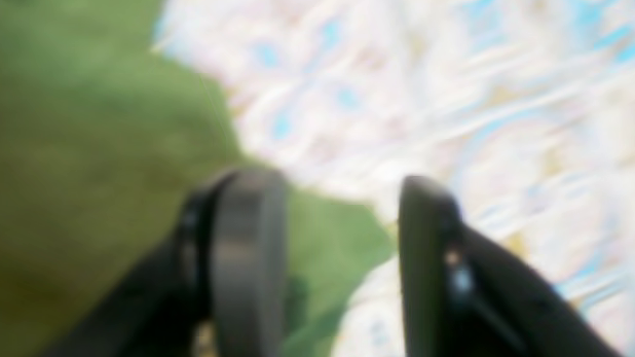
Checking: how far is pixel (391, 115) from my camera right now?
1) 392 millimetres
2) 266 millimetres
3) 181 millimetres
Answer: 2)
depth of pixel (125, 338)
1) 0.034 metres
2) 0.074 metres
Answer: 2)
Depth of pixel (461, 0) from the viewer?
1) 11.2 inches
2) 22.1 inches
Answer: 1)
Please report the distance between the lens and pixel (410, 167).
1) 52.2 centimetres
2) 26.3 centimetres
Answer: 2)
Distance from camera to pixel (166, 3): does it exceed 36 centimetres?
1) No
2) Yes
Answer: 1)
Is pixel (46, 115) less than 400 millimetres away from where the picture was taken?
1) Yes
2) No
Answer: 1)
